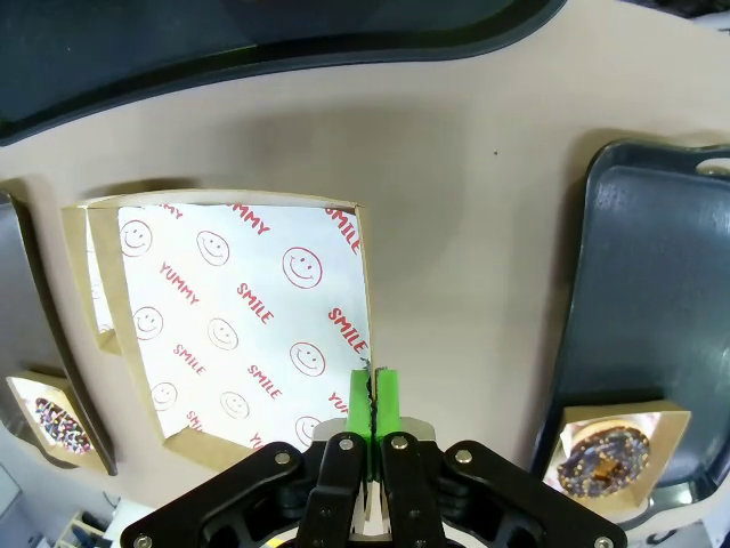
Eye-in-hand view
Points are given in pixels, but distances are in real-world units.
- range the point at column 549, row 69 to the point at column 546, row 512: 26 cm
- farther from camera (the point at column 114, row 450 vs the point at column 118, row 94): The point at column 114, row 450
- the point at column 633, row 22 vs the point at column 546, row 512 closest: The point at column 546, row 512
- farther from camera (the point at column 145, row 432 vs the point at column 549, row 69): The point at column 145, row 432
